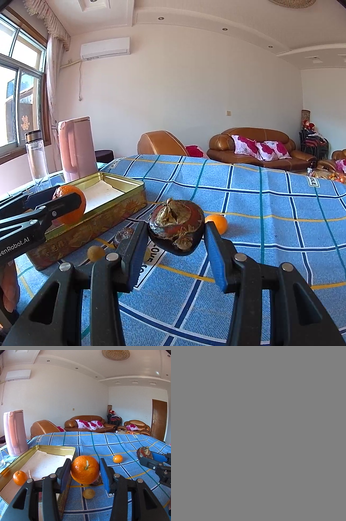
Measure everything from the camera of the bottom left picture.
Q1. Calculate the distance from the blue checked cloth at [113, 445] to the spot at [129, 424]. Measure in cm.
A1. approx. 370.8 cm

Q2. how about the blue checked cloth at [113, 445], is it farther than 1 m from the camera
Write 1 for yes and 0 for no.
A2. 0

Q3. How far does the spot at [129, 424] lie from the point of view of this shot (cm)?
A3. approx. 350.0 cm

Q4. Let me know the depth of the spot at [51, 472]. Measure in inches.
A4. approx. 9.0 in

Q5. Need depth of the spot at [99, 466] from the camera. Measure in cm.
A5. approx. 11.0 cm

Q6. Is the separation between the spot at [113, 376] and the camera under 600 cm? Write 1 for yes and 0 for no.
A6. 1

